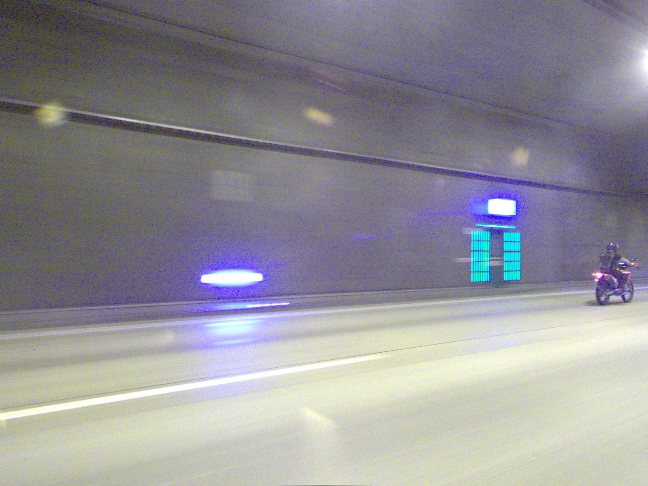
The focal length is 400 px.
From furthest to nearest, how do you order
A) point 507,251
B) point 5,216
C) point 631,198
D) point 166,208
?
1. point 631,198
2. point 507,251
3. point 166,208
4. point 5,216

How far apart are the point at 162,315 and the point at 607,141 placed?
21.2 metres

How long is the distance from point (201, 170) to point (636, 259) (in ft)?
72.6

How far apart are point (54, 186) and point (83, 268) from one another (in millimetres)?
1666

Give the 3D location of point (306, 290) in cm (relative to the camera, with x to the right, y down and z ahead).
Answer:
(-47, 124, 1081)

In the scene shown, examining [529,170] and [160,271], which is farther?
[529,170]

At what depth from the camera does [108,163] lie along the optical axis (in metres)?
8.44

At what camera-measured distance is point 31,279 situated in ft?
25.4

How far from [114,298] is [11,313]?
1.72 m

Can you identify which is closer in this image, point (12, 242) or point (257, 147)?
point (12, 242)

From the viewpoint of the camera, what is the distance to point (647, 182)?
64.6ft

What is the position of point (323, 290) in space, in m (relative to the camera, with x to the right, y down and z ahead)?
(0.00, 1.26, 11.08)

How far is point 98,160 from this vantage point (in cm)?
835

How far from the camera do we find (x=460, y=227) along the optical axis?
547 inches

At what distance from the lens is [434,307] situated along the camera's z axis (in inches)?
380

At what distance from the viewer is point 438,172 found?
13.4 m

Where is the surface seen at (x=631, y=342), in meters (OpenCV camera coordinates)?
(4.92, 1.54, 6.34)

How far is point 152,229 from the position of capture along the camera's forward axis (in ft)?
29.2

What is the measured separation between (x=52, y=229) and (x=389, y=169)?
8.84 m

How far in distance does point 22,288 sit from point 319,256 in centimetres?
659

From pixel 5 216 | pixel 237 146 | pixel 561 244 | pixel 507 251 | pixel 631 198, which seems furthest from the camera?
pixel 631 198

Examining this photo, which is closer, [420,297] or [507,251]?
[420,297]

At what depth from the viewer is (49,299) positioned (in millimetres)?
7882
